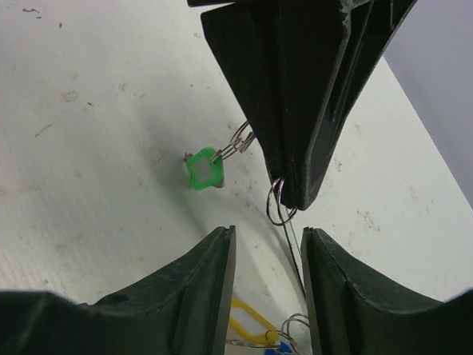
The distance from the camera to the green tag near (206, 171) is 0.225 m.
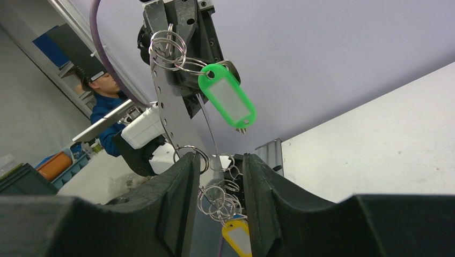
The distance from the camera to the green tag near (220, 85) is 0.146 m.
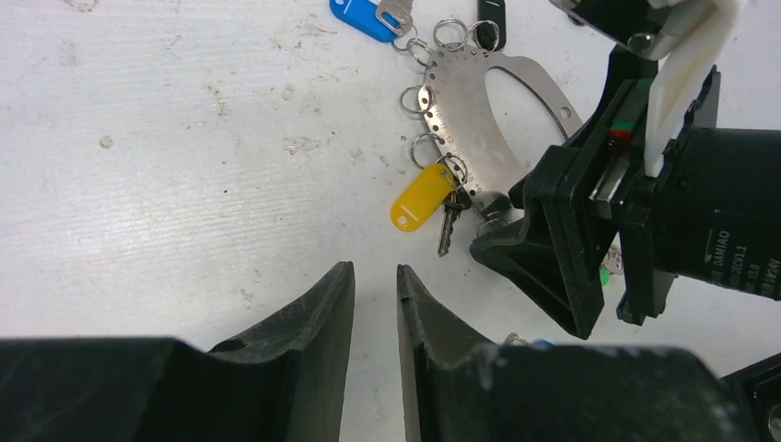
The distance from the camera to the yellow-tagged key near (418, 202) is 0.250 m.
